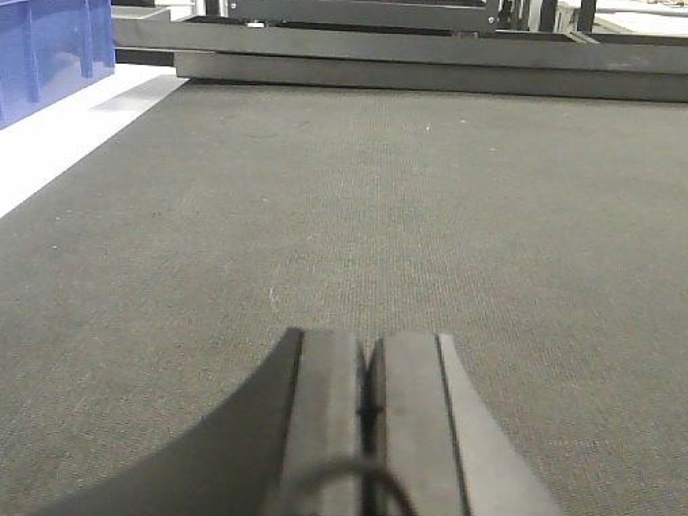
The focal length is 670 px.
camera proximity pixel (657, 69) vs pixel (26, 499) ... Pixel (26, 499)
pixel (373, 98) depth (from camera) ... 0.935 metres
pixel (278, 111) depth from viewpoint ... 0.860 metres
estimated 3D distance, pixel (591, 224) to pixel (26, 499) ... 0.458 metres
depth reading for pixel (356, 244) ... 0.508 metres
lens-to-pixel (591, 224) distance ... 0.562 metres
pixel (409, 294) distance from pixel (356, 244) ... 0.084 metres
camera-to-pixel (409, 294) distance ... 0.439 metres
